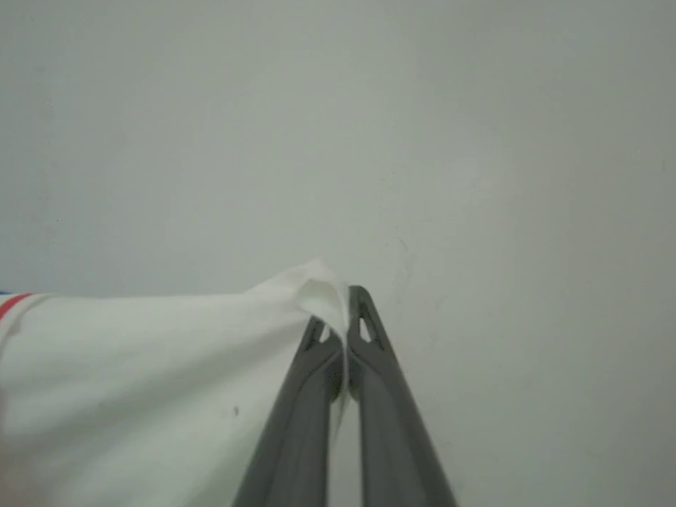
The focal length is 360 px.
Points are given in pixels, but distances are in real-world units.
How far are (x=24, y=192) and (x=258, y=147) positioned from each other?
0.162 meters

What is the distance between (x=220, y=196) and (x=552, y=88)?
1.071 ft

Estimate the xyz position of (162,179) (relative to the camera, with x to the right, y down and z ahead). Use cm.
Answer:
(-11.6, -4.9, 24.1)

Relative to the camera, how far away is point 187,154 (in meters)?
0.243

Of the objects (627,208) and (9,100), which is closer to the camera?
(9,100)

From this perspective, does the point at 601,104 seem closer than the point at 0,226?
No

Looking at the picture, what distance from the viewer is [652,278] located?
0.324 m

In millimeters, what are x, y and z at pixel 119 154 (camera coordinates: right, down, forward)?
(-146, -66, 244)

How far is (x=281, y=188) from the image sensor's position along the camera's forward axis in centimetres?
25.5

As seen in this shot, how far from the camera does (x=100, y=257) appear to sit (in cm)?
23.9

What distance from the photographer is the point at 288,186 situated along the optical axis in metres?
0.256

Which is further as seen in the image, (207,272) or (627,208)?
(627,208)

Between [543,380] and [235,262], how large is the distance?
282 millimetres

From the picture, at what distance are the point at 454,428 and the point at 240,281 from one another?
0.195 metres

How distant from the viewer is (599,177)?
13.45 inches

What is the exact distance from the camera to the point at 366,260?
0.803ft

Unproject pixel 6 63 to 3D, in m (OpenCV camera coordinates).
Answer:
(-0.228, -0.131, 0.248)

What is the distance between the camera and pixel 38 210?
0.240 metres

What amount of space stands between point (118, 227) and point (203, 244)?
57 millimetres

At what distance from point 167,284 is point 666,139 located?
47.4 cm

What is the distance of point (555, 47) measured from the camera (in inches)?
13.50
